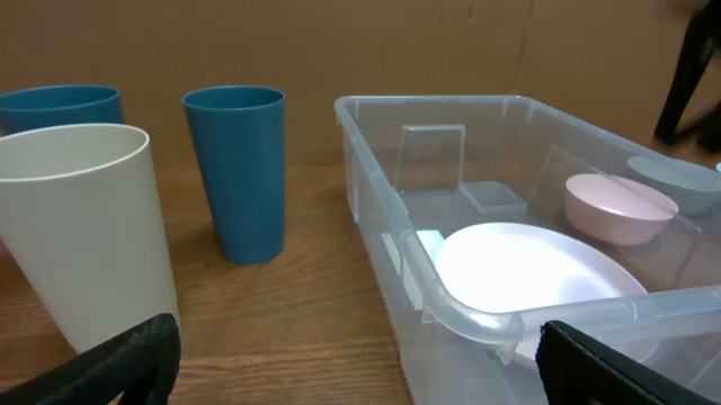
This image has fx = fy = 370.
From the camera's point of view, is pixel <42, 152> more than 0.1 m away? Yes.
Which one is more in the foreground, pixel <598, 55> or pixel <607, 176>? Pixel <607, 176>.
checking depth order, pixel <493, 302> or pixel <159, 381> nearer the camera? Pixel <159, 381>.
Where along the depth axis is pixel <505, 19>, counting from the camera? Measure in m. 0.55 m.
If I'm looking through this camera, how far away is pixel <526, 33>? Measure in m. 0.57 m.
